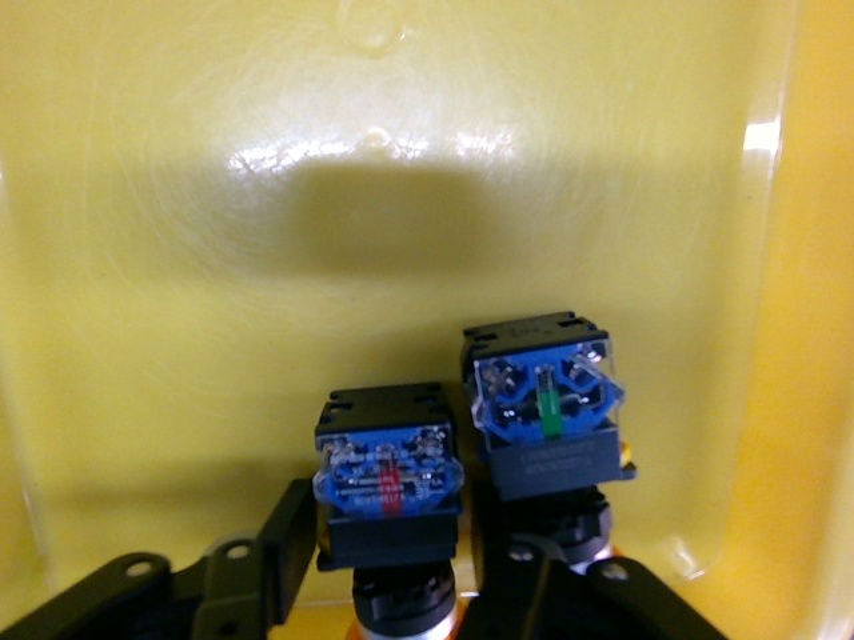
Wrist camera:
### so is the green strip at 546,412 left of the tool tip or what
nope

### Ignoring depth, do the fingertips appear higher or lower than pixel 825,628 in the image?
higher

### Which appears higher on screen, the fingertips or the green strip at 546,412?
the green strip at 546,412

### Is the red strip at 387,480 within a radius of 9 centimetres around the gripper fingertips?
yep

